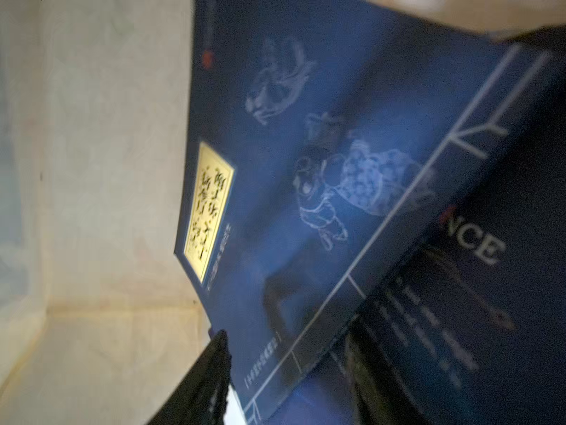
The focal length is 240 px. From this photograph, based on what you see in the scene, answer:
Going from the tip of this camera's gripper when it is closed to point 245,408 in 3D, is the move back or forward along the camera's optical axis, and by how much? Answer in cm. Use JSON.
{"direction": "forward", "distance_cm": 2.3}

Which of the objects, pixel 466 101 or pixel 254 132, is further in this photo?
pixel 254 132

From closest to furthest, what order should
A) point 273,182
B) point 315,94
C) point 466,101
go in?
point 466,101 → point 315,94 → point 273,182

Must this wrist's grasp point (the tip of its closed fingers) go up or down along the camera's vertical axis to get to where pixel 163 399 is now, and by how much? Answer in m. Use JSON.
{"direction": "down", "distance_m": 0.126}

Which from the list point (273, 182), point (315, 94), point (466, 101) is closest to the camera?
point (466, 101)

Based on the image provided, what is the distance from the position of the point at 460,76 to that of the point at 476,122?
0.039 ft

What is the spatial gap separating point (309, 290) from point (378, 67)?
8.0cm

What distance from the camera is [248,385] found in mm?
121

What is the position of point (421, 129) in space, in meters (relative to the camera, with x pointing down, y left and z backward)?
(-0.023, -0.040, -0.069)

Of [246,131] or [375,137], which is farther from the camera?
[246,131]

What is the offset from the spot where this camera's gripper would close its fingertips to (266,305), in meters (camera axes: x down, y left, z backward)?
(-0.007, 0.007, -0.019)

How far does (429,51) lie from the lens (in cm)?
6.5

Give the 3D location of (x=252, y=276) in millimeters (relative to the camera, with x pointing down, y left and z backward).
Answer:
(30, 15, -120)

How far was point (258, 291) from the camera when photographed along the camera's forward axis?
0.387 ft

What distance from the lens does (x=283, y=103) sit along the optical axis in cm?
9.9

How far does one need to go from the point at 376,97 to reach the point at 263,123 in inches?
2.01

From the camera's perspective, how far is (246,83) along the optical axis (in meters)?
0.111

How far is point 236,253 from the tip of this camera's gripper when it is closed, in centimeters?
5.0

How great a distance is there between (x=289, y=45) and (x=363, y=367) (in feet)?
0.358

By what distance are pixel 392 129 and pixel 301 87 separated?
1.52 inches

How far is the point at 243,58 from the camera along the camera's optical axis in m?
0.109

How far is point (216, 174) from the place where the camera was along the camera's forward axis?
0.139 metres

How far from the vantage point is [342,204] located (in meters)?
0.088

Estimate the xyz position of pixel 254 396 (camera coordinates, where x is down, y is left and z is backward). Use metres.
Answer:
(0.084, 0.014, -0.117)

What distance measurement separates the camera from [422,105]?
0.224 feet

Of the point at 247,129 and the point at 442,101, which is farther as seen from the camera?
the point at 247,129
